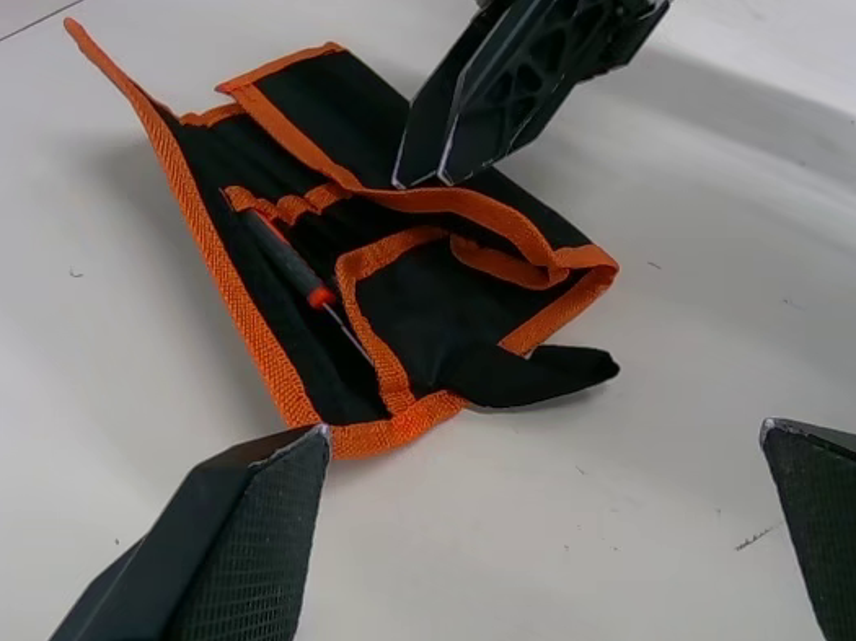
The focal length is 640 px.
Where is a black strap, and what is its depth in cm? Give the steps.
Pixel: (486, 374)
Opposite edges: (441, 375), (615, 375)
Apparent size = 615 - 441 = 174 px
Real size ~ 6.1 cm
Distance from the camera = focal length * real size / apparent size = 640 * 6.1 / 174 = 22.4 cm
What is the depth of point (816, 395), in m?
0.238
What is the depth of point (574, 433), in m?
0.210
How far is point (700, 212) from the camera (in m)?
0.289
